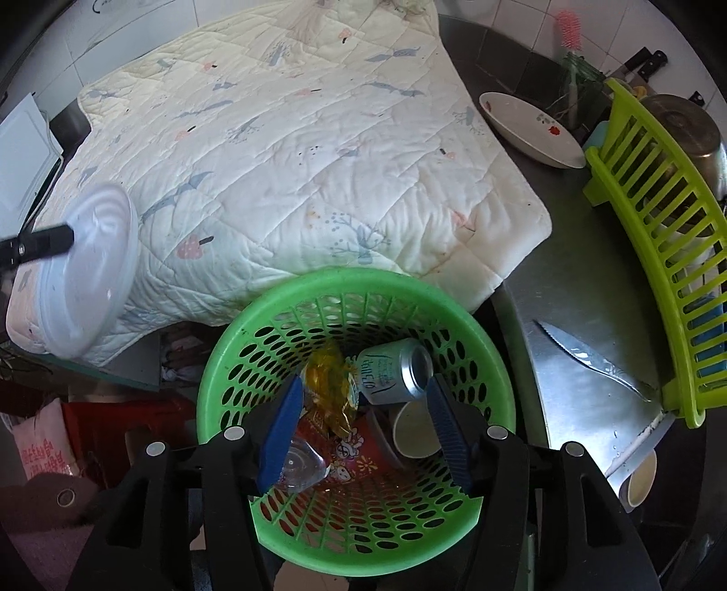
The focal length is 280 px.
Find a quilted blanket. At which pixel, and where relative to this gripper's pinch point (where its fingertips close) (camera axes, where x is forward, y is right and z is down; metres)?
(294, 149), offset (0.117, -0.071, -0.199)

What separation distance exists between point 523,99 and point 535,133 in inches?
7.20

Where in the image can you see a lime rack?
[659, 255]

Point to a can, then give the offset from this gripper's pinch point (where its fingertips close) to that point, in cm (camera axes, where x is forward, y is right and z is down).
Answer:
(391, 373), offset (13.1, 2.6, 2.4)

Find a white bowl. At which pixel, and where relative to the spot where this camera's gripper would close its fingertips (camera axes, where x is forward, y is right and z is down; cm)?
(529, 129), offset (19.1, 26.6, -32.4)

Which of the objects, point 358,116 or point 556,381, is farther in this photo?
point 358,116

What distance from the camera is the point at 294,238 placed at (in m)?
0.215

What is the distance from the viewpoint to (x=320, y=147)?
9.76 inches

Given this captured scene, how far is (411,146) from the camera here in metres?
0.257

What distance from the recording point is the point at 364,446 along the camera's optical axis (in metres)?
0.278

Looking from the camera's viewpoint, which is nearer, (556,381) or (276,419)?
(276,419)

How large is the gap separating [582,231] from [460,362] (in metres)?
0.225

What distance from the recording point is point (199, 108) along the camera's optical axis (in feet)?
0.951

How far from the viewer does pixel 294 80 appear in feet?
1.047

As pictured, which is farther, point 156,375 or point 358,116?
point 156,375

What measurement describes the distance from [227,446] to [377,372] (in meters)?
0.211

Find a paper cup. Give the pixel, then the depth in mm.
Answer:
[415, 429], 284 mm

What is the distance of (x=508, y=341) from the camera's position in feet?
0.732

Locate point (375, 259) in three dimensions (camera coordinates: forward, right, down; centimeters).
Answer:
(24.5, 1.1, -4.4)

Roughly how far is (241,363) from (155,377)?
0.831m

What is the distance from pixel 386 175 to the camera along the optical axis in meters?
0.236

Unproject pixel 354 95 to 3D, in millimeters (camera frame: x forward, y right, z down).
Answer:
(297, -12, -289)

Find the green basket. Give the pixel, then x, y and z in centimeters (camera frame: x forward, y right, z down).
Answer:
[254, 336], at (23.6, -9.7, 2.4)
